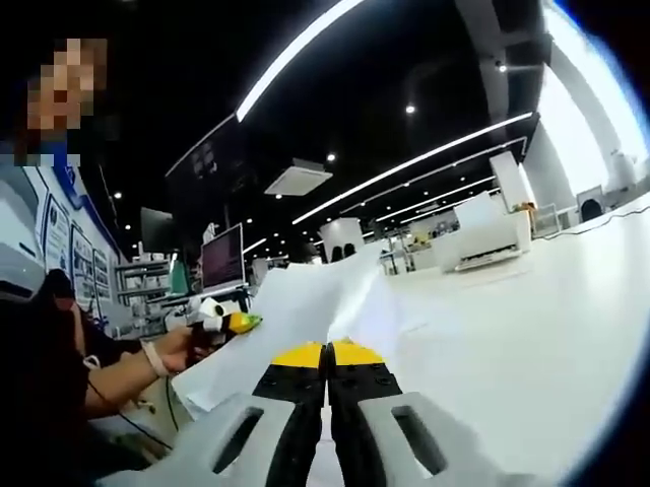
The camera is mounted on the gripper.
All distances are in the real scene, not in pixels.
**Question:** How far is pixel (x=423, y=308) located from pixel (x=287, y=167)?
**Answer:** Approximately 3.22 m.

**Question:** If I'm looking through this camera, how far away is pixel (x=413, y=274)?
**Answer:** Approximately 1.02 m.

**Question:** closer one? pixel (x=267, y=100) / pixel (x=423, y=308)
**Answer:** Pixel (x=423, y=308).

